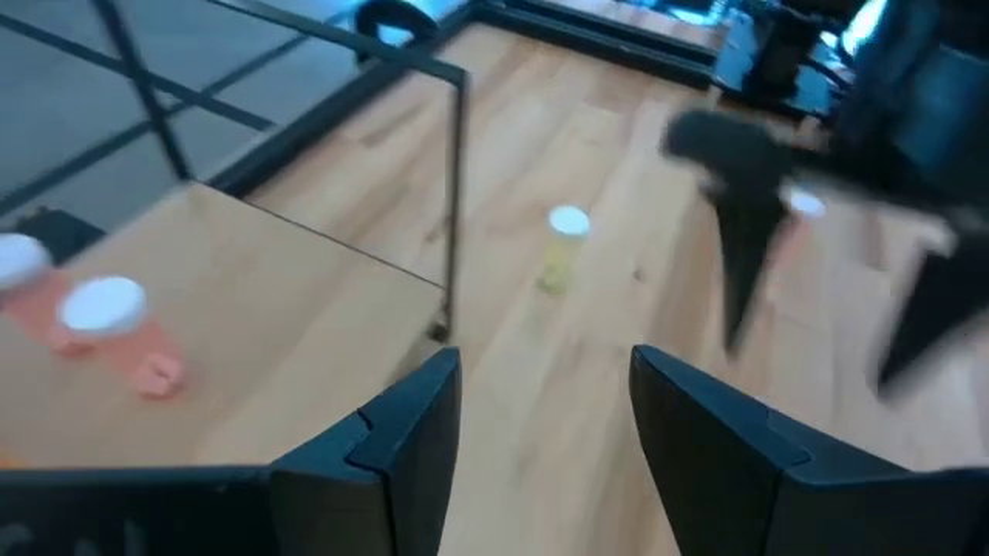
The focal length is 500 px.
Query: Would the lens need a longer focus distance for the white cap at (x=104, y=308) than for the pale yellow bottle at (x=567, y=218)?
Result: no
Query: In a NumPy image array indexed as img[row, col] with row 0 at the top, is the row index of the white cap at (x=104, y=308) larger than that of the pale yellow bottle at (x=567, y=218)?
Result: yes
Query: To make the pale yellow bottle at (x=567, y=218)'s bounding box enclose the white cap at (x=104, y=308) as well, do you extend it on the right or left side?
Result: left
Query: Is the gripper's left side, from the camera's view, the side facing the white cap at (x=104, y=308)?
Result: yes
